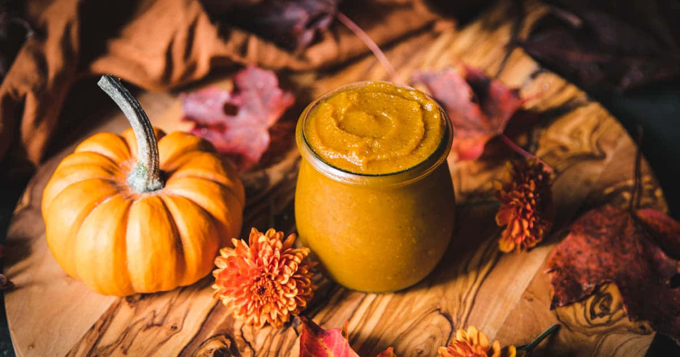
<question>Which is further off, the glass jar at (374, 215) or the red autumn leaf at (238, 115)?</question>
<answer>The red autumn leaf</answer>
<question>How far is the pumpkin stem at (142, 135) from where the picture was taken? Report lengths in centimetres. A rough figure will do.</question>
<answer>38 centimetres</answer>
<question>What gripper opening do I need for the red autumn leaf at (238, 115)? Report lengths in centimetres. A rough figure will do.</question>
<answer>6 centimetres</answer>
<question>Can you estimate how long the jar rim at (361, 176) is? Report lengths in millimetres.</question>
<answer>62 millimetres</answer>
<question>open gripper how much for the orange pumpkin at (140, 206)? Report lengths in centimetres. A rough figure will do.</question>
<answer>9 centimetres</answer>
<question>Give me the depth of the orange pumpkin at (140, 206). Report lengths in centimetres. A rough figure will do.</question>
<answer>38 centimetres</answer>
